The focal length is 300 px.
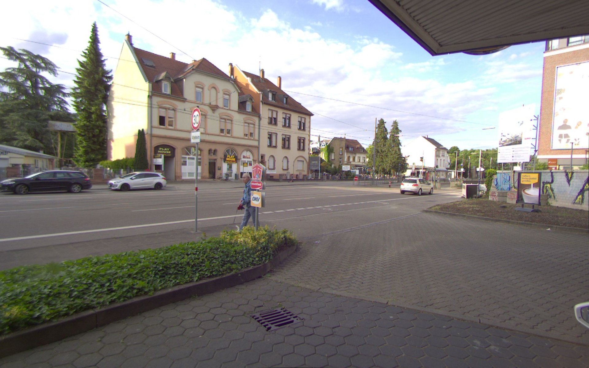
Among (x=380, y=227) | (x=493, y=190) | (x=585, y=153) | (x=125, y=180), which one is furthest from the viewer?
(x=585, y=153)

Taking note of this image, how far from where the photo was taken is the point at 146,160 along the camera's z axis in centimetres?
3228

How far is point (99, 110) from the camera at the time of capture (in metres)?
39.7

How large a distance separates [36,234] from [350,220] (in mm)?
9282

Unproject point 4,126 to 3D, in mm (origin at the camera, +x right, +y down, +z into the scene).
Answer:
(-56517, -11034, 58460)

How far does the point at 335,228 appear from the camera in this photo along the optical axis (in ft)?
31.1

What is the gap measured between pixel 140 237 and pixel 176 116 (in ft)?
101

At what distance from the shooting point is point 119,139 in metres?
37.1

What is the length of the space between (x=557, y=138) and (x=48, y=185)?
4596 cm

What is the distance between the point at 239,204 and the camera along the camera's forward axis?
308 inches

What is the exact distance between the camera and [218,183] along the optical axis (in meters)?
32.7

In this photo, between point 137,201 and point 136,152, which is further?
point 136,152

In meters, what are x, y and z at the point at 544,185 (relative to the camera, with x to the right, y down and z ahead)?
(13.53, -0.02, 16.49)

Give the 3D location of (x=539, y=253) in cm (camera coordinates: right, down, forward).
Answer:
(486, 129, 605)

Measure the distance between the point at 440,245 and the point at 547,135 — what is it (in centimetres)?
3538

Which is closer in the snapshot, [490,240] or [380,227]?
[490,240]

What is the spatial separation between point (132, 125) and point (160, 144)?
4.07 meters

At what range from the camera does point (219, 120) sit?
3959 cm

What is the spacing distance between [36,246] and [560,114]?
4256cm

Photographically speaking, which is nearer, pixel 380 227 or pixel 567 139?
pixel 380 227

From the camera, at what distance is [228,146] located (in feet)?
134

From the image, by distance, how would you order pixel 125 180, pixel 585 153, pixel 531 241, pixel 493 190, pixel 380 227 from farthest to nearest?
1. pixel 585 153
2. pixel 125 180
3. pixel 493 190
4. pixel 380 227
5. pixel 531 241

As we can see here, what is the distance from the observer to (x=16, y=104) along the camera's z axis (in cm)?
5960
